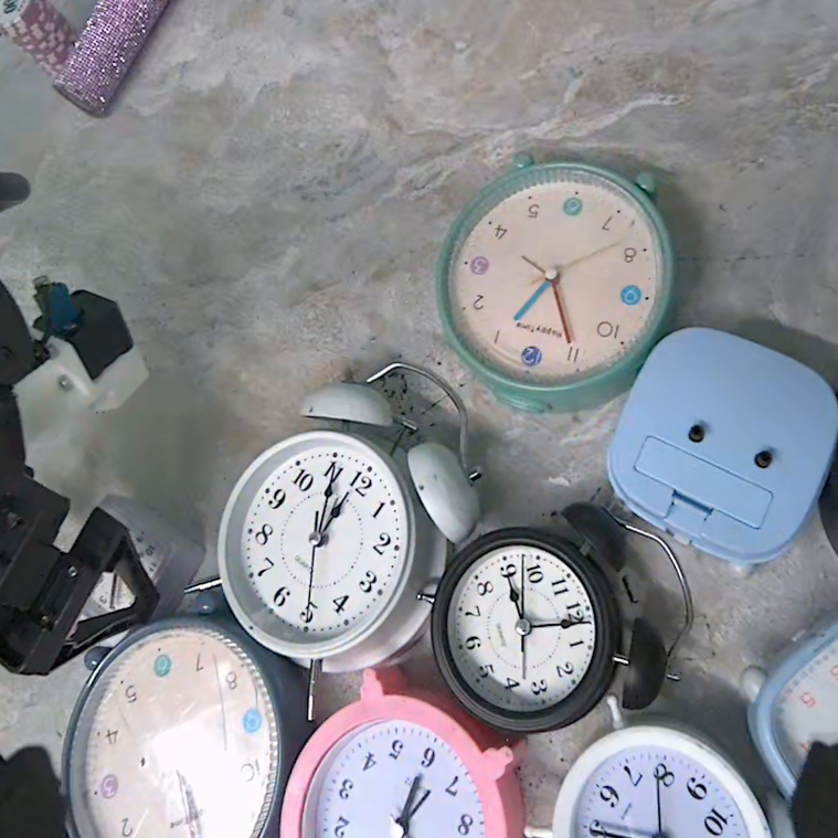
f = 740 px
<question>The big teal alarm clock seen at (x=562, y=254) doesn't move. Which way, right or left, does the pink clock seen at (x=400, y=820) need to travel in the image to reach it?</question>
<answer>Right.</answer>
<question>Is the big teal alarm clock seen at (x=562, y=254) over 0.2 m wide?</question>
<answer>No.</answer>
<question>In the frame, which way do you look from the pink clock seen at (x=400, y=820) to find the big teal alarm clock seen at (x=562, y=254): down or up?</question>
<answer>Up.</answer>
